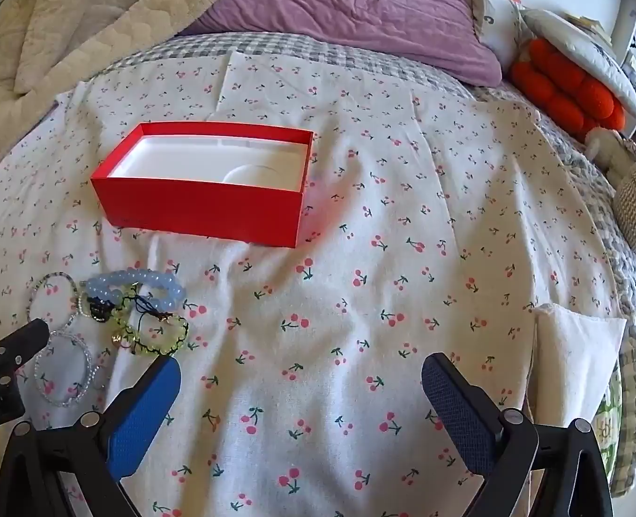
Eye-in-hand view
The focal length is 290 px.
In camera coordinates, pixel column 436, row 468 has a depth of 0.145m.
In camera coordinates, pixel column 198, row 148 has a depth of 0.240m.
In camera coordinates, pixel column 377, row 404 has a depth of 0.169m.
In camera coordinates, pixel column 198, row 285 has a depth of 0.203m.
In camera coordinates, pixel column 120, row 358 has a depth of 0.158m.
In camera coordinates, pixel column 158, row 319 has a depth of 0.184m.
